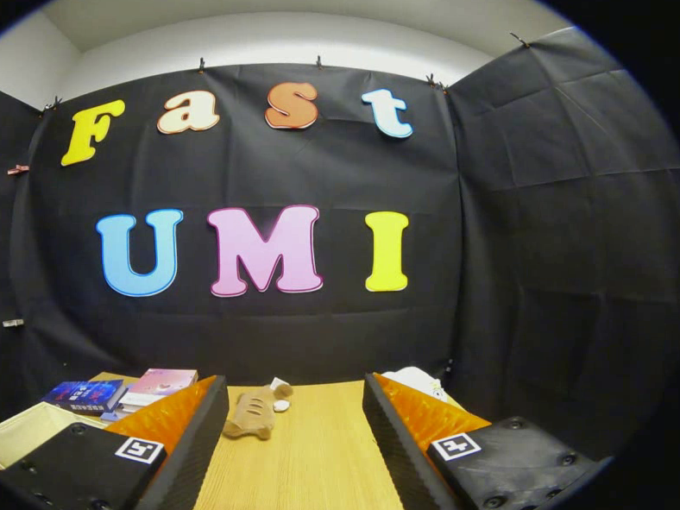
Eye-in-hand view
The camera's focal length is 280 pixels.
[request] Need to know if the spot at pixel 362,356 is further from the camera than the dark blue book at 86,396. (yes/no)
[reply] Yes.
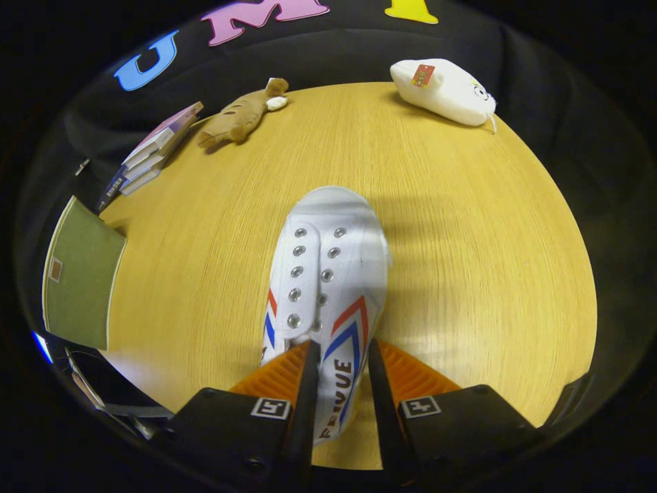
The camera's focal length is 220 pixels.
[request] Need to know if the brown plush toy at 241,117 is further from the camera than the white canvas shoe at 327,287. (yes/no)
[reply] Yes.
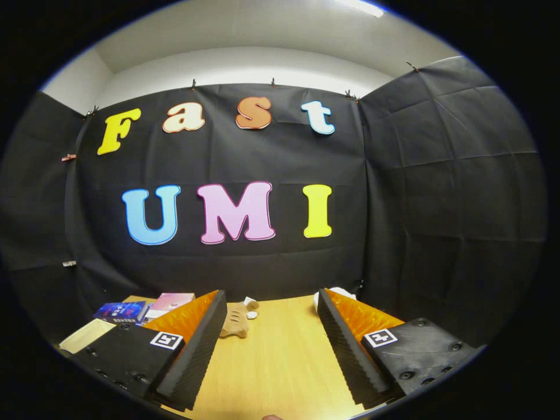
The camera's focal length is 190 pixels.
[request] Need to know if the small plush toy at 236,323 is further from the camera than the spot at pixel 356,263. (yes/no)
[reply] No.
